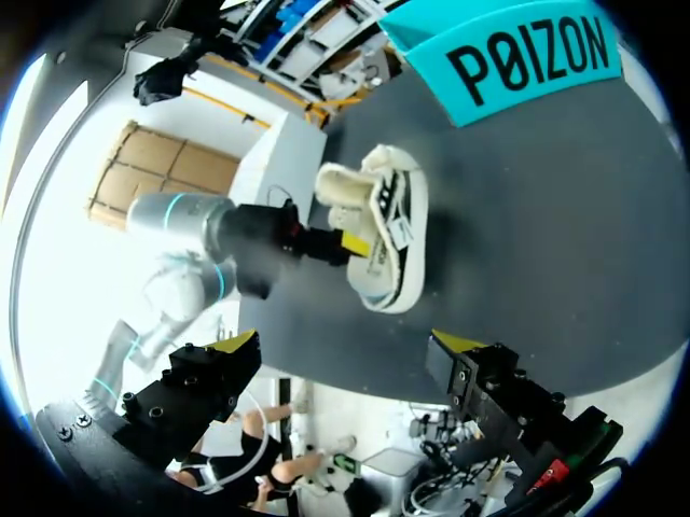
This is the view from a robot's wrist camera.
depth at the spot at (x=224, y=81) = 1.43 meters
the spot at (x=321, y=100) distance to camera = 2.14 meters
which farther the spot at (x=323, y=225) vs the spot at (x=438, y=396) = the spot at (x=323, y=225)
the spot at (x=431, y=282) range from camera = 0.28 meters
